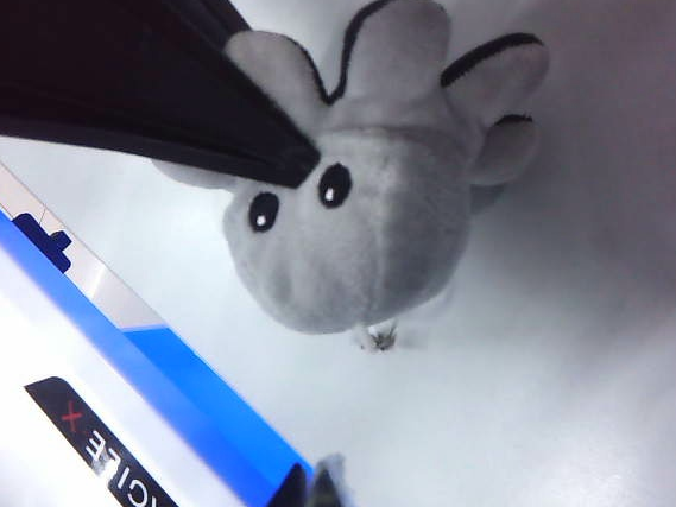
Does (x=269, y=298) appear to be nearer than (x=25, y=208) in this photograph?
Yes

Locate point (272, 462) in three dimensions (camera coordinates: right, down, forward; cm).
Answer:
(-2.8, 9.0, 23.4)

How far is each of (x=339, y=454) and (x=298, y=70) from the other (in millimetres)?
158

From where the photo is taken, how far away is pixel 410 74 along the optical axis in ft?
0.348

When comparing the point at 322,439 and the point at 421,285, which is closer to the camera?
the point at 421,285

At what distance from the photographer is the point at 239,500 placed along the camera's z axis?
0.240 metres

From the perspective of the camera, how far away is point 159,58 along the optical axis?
10.4cm

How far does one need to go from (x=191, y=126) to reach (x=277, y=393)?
0.146 m

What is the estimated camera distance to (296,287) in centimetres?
11.6

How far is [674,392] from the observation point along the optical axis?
0.155 m

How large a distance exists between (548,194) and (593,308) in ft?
0.125

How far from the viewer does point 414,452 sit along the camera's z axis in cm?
19.9

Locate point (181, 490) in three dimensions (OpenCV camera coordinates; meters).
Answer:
(-0.073, 0.111, 0.257)

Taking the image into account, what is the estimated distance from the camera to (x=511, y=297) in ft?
0.582

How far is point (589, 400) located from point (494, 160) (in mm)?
87

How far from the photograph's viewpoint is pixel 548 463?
0.572 feet

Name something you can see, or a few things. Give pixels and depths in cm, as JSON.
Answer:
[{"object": "octopus", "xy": [352, 235], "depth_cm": 10.9}]

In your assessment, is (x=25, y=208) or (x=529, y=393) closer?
(x=529, y=393)
